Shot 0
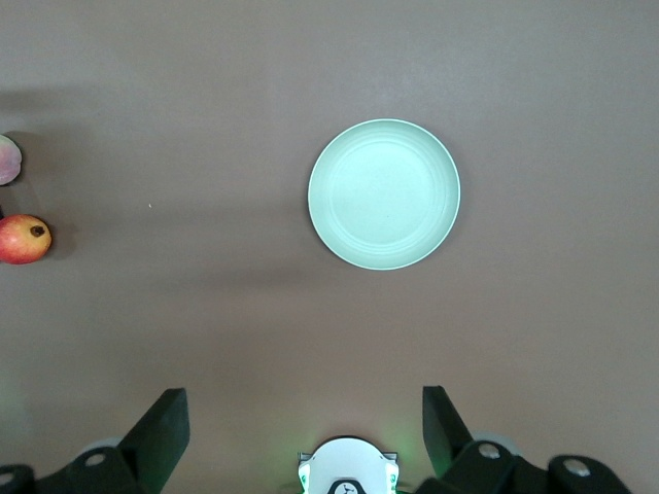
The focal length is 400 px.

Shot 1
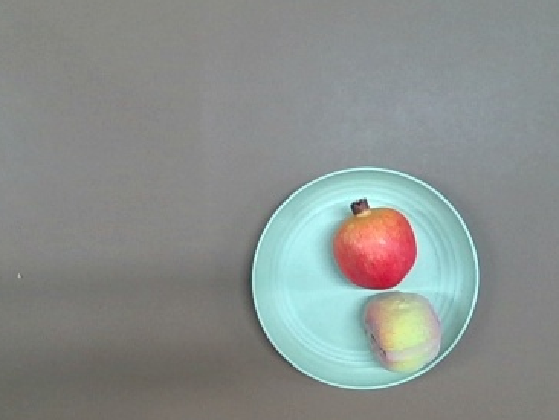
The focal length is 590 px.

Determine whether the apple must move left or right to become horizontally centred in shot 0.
Right
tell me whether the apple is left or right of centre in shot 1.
Right
